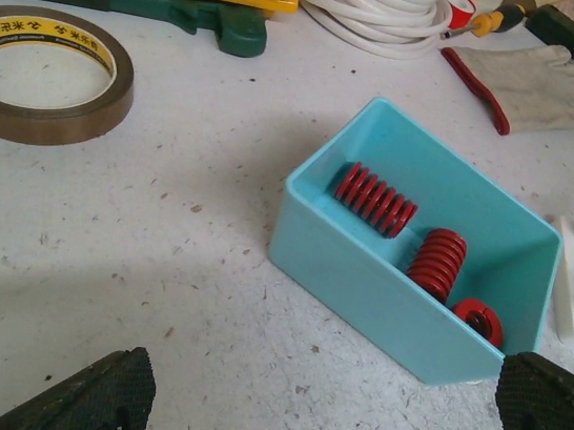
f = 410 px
**Question:** Depth comparison between the red spring near column 368, row 196 and the teal bin: which is farther?
A) the red spring
B) the teal bin
**Answer:** A

**Question:** Need the farther of the glove and the tape roll near column 11, row 26 from the camera.
A) the glove
B) the tape roll
**Answer:** A

**Question:** How far is it from the red spring near column 368, row 196 over to the teal bin near column 354, row 268?
A) 0.060 meters
B) 0.084 meters
**Answer:** B

